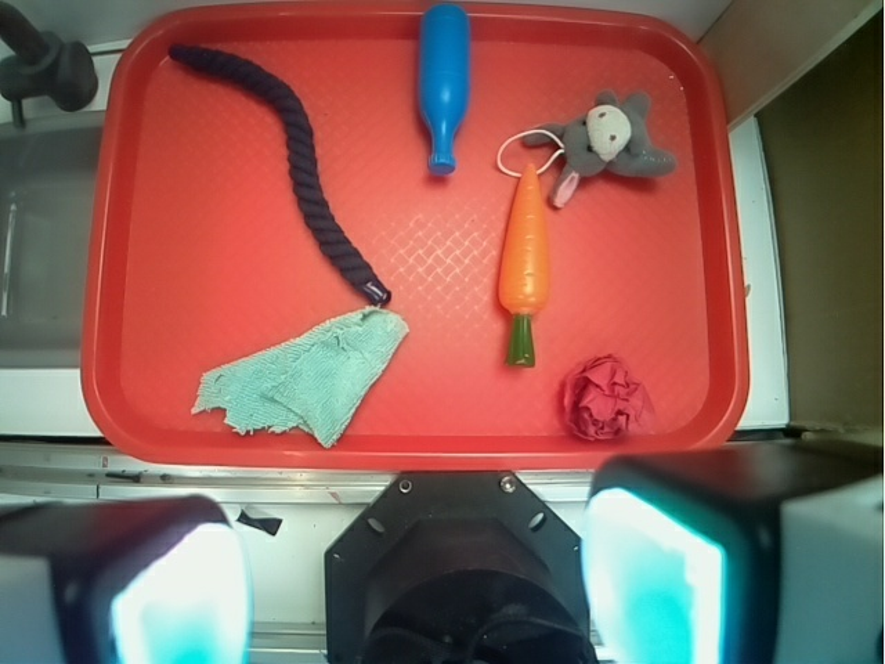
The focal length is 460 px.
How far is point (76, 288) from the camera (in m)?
0.281
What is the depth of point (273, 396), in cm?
26.3
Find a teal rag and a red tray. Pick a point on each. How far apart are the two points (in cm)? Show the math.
Teal rag: pixel (306, 381), depth ≈ 26.3 cm
Red tray: pixel (97, 278), depth ≈ 26.6 cm
Difference in the image plane ≈ 14.4 cm
Depth difference = 26.6 - 26.3 = 0.3 cm
Straight-line distance = √(difference in the image plane² + depth difference²) = √(14.4² + 0.3²) = 14.4 cm
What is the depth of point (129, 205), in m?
0.279
